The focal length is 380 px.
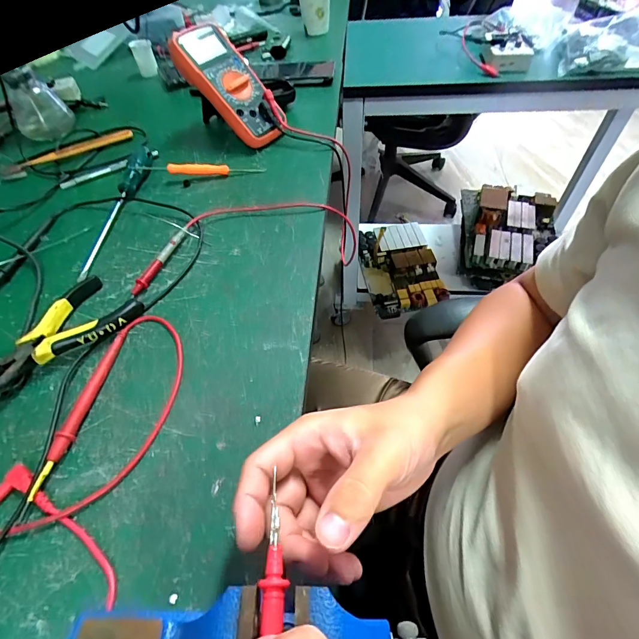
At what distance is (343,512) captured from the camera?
0.185 meters

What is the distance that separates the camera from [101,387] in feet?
1.092

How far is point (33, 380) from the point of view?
342 mm

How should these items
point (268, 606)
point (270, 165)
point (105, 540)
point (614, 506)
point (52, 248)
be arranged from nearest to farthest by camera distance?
point (268, 606)
point (614, 506)
point (105, 540)
point (52, 248)
point (270, 165)

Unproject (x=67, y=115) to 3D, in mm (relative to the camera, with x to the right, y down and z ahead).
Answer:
(-409, -331, 619)

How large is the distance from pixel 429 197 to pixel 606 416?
1498 millimetres

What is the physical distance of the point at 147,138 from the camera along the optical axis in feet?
1.944

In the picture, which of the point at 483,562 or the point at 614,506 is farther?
the point at 483,562

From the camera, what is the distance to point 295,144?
543 millimetres

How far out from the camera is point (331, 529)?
18.1 centimetres

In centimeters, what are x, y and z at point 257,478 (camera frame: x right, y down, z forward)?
(-3.5, 8.9, 21.5)

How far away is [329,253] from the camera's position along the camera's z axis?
137.0 cm

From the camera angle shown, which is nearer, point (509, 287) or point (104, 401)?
point (104, 401)

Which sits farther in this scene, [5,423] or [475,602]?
[5,423]

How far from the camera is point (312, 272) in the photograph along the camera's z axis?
0.397 m

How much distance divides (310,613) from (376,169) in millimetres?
1351

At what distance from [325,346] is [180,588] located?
0.968m

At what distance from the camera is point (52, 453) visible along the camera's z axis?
28.7 centimetres

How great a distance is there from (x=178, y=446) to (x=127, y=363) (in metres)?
0.101

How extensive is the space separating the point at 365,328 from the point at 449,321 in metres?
0.746

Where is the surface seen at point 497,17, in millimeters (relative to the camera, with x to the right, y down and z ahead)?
(361, -614, 775)

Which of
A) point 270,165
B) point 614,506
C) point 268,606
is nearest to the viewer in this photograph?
point 268,606

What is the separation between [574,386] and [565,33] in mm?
804
